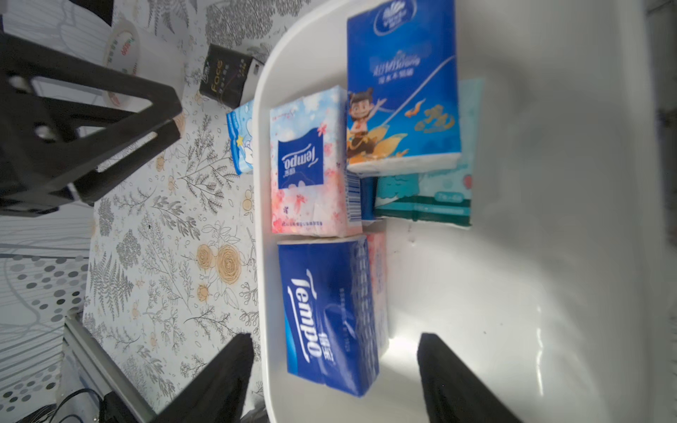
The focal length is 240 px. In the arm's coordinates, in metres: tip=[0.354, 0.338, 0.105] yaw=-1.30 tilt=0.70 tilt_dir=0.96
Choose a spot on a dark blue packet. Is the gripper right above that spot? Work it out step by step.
Dark blue packet: pixel (326, 315)
Where the gripper would land: (368, 316)
Gap right in the image ≈ -0.018 m
Gap up in the image ≈ 0.003 m
Image right, in the arm's axes = (cos(yaw), sin(yaw)) = (cos(-1.30), sin(-1.30)) = (0.267, -0.964)
Image up, in the arm's axes = (-sin(yaw), cos(yaw)) = (0.964, 0.267)
Move = gap right · image right + gap up · image up = -0.018 · (0.267, -0.964) + 0.003 · (0.964, 0.267) = (-0.002, 0.018) m
Goal = tip + move = (0.354, 0.338) + (-0.002, 0.018) = (0.352, 0.356) m
Length of the move = √((-0.002)² + 0.018²) = 0.018 m
Lined up (within 0.02 m)? 0.018 < 0.02, so yes
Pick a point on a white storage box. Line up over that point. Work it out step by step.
White storage box: pixel (531, 256)
Where the gripper would land: (368, 316)
Gap right in the image ≈ 0.079 m
Gap up in the image ≈ 0.031 m
Image right, in the arm's axes = (cos(yaw), sin(yaw)) = (cos(-1.30), sin(-1.30)) = (0.267, -0.964)
Image up, in the arm's axes = (-sin(yaw), cos(yaw)) = (0.964, 0.267)
Move = gap right · image right + gap up · image up = 0.079 · (0.267, -0.964) + 0.031 · (0.964, 0.267) = (0.051, -0.068) m
Goal = tip + move = (0.354, 0.338) + (0.051, -0.068) = (0.405, 0.270) m
Length of the move = √(0.051² + (-0.068)²) = 0.085 m
Lined up to begin with (within 0.02 m)? 0.085 ≥ 0.02, so no
